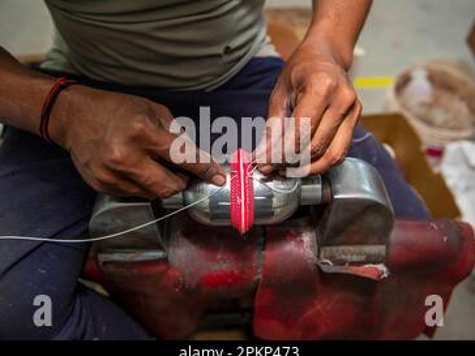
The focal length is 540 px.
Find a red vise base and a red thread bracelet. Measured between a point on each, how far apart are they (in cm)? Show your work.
Red vise base: at (289, 281), depth ≈ 49.4 cm
Red thread bracelet: at (50, 103), depth ≈ 45.6 cm
Offset across the image ≈ 26.0 cm
Depth offset = 49.4 - 45.6 = 3.8 cm
Distance = √(offset across the image² + depth offset²) = √(26.0² + 3.8²) = 26.3 cm
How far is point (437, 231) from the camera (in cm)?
49.1
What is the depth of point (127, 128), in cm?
41.8
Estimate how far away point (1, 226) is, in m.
0.48
